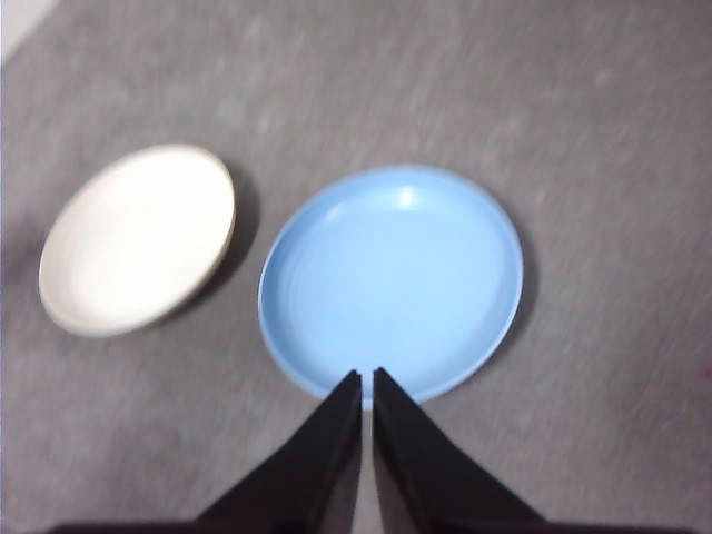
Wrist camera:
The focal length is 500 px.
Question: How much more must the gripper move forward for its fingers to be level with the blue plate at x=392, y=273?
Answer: 268 mm

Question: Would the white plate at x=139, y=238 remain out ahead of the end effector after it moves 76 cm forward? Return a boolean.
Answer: false

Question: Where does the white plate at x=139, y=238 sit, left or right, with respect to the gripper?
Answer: left

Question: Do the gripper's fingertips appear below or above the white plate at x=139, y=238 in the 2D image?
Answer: below

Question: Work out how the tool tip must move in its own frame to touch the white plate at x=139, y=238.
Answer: left: 218 mm, down: 80 mm, forward: 359 mm

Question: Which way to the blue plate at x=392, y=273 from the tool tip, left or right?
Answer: right

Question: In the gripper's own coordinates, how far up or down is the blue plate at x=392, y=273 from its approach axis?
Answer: down: 79 mm

